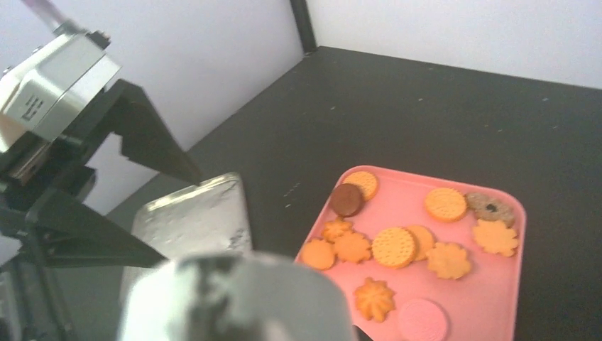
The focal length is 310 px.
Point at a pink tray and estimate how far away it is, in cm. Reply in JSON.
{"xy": [477, 298], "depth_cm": 29.5}
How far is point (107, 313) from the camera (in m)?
0.40
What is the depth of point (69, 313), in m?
0.42
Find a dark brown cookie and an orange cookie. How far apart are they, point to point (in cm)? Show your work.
Dark brown cookie: at (346, 197), depth ≈ 39.4 cm
Orange cookie: at (446, 205), depth ≈ 36.1 cm
Gap across the image ≈ 11.4 cm
Depth gap = 39.4 − 36.1 = 3.3 cm
Straight-line distance = √(gap across the image² + depth gap²) = √(11.4² + 3.3²) = 11.9 cm
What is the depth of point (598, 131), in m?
0.39
